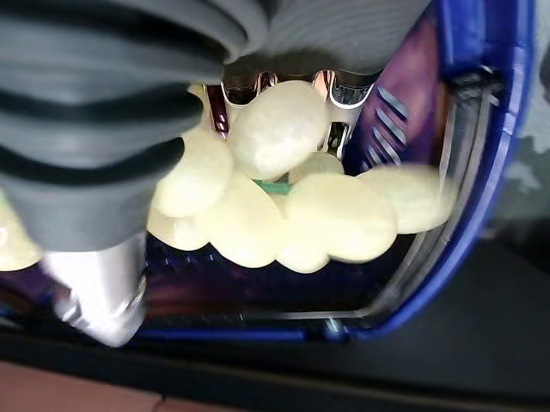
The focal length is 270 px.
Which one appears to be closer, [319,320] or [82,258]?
[82,258]

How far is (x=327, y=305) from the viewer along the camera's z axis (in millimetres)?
238

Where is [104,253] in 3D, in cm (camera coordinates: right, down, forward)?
(-4.3, 0.9, 7.3)

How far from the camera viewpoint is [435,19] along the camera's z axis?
4.37 inches

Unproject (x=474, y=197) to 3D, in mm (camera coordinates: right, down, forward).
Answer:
(102, -11, 133)

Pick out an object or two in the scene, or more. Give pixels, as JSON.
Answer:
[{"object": "green grapes", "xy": [284, 193]}]

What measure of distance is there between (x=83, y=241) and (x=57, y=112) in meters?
0.033

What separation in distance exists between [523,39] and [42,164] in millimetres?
145

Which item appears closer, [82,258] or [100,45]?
[100,45]

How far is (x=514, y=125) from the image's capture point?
0.352 feet

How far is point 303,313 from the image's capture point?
0.237m

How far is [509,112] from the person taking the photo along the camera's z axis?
10.6 cm

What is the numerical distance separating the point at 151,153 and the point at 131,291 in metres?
0.055

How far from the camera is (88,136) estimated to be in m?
0.047

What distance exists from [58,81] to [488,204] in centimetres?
16.5

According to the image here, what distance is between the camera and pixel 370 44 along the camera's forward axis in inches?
3.17

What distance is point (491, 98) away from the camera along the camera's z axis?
109 mm

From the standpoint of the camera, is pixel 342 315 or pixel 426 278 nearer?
pixel 426 278
